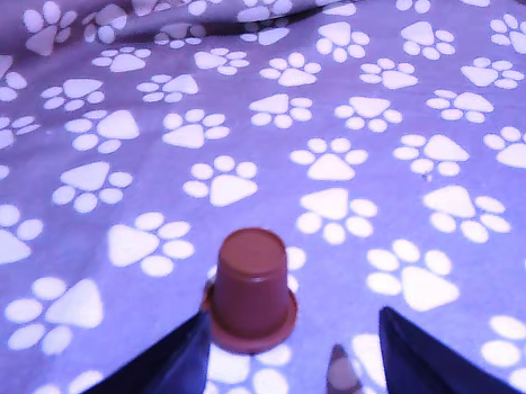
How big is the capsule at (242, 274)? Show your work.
Real size ≈ 3.8 cm
Endpoints: (233, 231), (260, 352)
Apparent size = sqrt((260 - 233)^2 + (352 - 231)^2) = 124 px
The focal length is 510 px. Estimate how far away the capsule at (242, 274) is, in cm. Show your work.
Depth = focal length * real size / apparent size = 510 * 3.8 / 124 = 15.6 cm
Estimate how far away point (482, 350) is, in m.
0.159
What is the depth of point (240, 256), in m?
0.145
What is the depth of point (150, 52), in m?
0.302
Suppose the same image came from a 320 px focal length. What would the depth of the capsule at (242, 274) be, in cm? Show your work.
Depth = focal length * real size / apparent size = 320 * 3.8 / 124 = 9.8 cm
